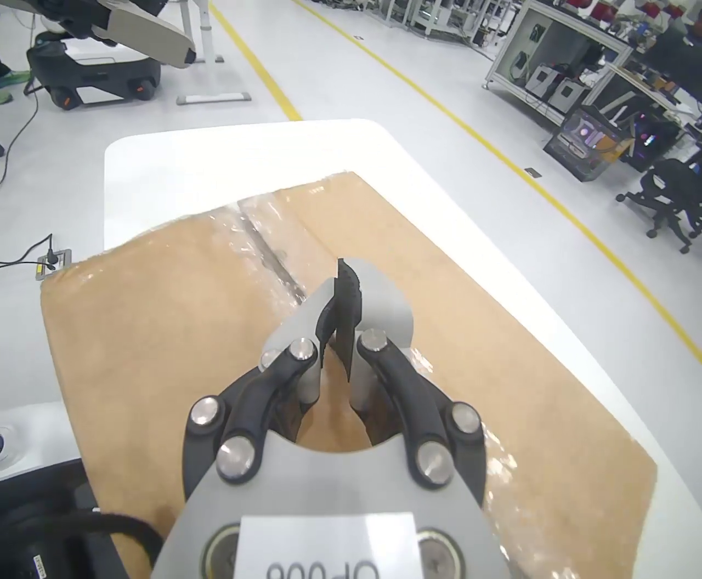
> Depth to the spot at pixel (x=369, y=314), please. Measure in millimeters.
From the viewpoint of this photo, the spot at pixel (x=369, y=314) is 96 millimeters away.
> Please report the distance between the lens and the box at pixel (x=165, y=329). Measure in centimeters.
The estimated depth of the box at pixel (x=165, y=329) from the camera is 13.6 centimeters.
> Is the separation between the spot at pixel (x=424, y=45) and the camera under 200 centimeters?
No
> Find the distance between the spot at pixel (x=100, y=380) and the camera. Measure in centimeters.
The spot at pixel (x=100, y=380) is at a depth of 12.0 centimeters.
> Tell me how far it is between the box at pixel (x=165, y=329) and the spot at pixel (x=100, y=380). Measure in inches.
The direct distance between the box at pixel (x=165, y=329) and the spot at pixel (x=100, y=380) works out to 1.4 inches.
